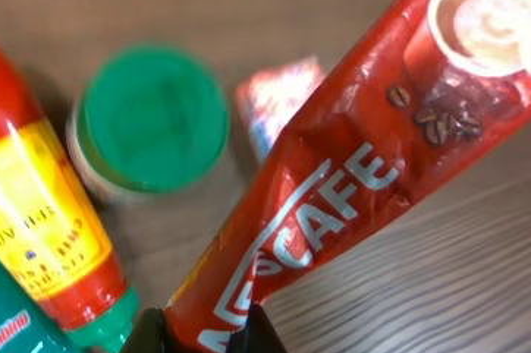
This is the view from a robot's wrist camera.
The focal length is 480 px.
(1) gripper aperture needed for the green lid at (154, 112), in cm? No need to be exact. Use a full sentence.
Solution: To grasp the green lid at (154, 112), the gripper must open about 6 centimetres.
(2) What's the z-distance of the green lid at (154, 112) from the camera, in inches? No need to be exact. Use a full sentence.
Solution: The range from the camera to the green lid at (154, 112) is 8 inches.
